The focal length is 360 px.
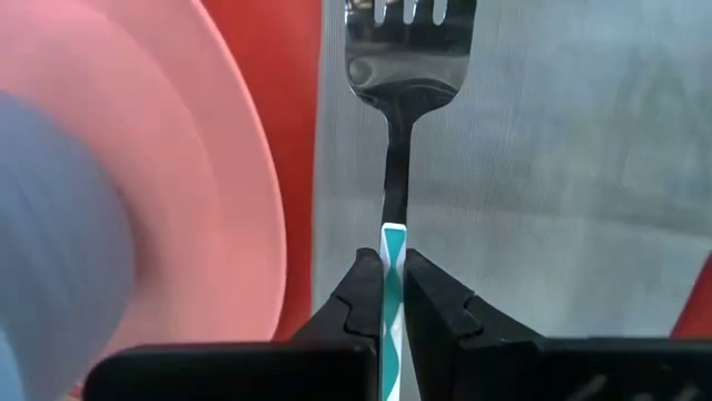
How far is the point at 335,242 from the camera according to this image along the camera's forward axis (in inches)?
5.22

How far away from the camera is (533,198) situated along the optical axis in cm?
11.0

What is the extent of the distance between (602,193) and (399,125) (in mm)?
62

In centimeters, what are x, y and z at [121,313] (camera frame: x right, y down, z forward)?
(-10.0, 4.6, 14.9)

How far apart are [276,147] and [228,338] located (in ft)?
0.31

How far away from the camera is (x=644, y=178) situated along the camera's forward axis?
99mm

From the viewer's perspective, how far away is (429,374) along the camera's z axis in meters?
0.07

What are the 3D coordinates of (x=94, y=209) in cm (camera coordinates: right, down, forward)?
(-9.7, 0.3, 13.0)

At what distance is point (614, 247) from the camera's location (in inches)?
4.26

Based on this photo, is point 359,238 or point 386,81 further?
point 359,238

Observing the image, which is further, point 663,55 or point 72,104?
point 72,104

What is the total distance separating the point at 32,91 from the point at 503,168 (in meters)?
0.20

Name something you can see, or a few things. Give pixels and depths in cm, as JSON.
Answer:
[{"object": "napkin", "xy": [534, 145], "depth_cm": 10.4}, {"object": "fork", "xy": [403, 67], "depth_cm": 9.4}]

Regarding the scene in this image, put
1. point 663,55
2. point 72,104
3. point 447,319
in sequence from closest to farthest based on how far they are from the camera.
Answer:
point 447,319, point 663,55, point 72,104

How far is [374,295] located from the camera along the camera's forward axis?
0.245ft

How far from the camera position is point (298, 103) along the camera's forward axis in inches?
5.06

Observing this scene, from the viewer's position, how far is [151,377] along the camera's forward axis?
0.04 metres

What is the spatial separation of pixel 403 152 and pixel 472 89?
0.091 ft
